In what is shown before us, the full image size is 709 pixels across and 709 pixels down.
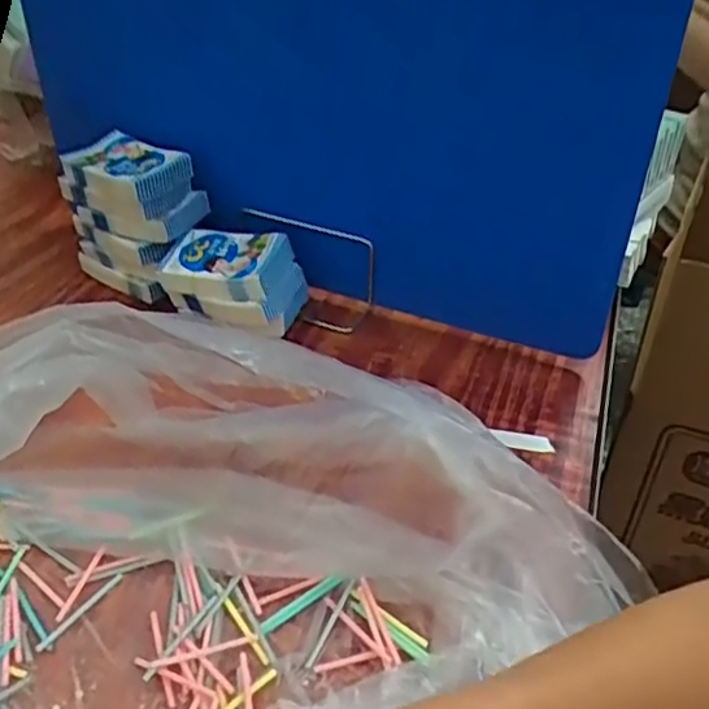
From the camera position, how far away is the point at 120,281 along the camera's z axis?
28.50 inches

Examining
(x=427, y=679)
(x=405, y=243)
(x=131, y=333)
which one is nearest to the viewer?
(x=427, y=679)

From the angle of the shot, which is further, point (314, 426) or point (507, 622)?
point (314, 426)

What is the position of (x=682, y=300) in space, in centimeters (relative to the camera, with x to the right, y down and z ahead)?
(32.1, -5.3, 70.9)

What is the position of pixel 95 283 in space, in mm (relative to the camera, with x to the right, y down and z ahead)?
(-268, -73, 749)

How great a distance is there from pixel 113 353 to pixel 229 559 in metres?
0.153

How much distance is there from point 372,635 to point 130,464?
0.666 feet

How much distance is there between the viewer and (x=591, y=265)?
1.989 ft

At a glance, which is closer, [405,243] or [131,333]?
[131,333]

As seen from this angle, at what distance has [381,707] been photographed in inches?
14.76

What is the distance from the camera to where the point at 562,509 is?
1.380 ft

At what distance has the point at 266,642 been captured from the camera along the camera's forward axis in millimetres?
431

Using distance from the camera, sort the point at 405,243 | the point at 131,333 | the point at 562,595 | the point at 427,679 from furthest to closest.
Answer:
the point at 405,243 > the point at 131,333 > the point at 562,595 > the point at 427,679

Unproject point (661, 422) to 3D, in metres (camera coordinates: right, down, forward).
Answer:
(0.352, 0.078, 0.830)

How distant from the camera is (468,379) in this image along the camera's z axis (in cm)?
63.5

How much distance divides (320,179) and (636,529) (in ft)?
2.082

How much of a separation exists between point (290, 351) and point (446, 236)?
22.3 centimetres

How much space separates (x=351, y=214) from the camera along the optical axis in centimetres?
64.0

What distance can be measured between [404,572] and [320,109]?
1.091 ft

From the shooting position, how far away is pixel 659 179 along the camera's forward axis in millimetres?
718

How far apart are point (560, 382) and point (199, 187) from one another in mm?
386

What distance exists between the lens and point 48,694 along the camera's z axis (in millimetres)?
407

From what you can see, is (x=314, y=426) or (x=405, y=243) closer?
(x=314, y=426)
